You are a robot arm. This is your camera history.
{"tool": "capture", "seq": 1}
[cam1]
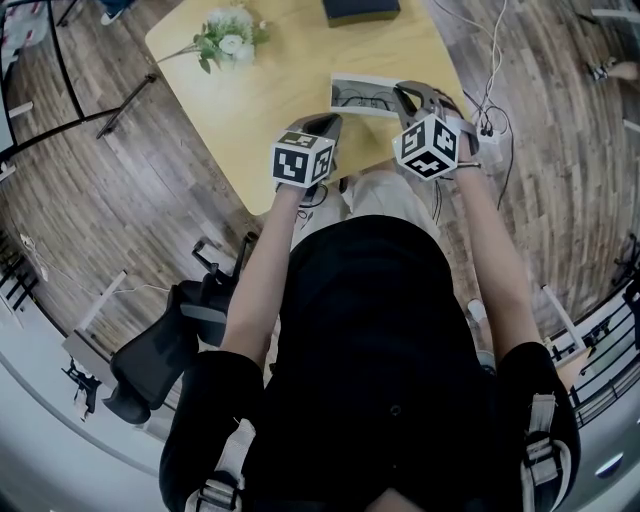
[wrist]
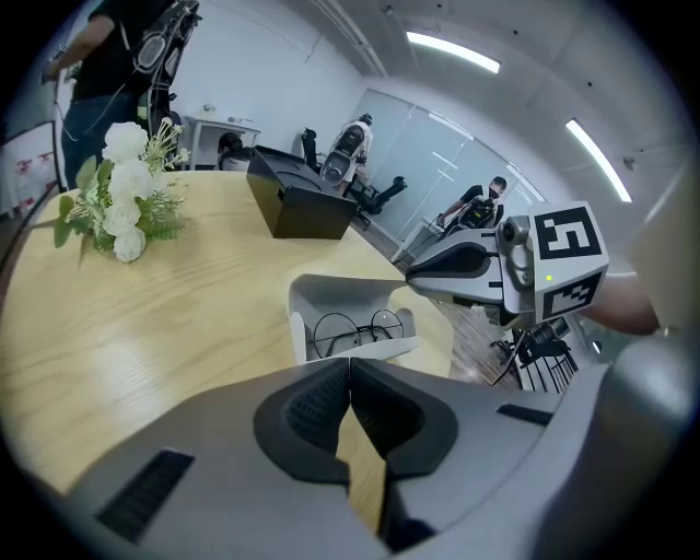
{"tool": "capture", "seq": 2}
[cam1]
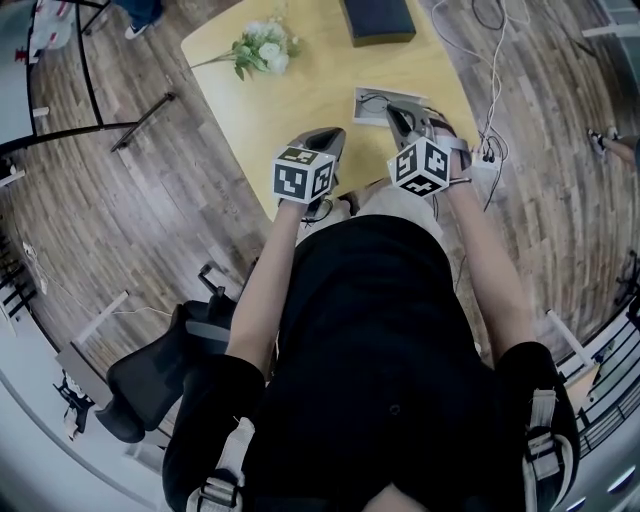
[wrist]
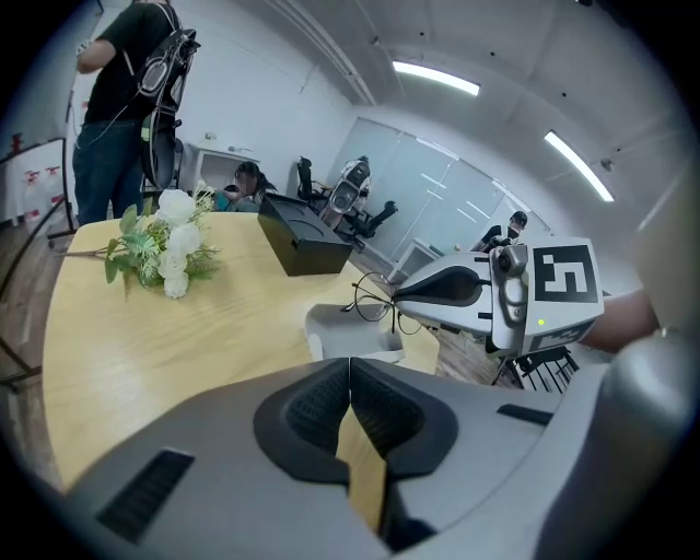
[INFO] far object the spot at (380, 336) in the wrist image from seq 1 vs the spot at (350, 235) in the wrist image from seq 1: spot at (350, 235) in the wrist image from seq 1
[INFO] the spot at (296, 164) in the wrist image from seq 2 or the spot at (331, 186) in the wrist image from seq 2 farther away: spot at (331, 186) in the wrist image from seq 2
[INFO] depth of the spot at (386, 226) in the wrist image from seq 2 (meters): 3.37
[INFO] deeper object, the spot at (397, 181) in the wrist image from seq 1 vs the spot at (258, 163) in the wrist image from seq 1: spot at (397, 181) in the wrist image from seq 1
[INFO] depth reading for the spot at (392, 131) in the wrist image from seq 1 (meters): 2.60
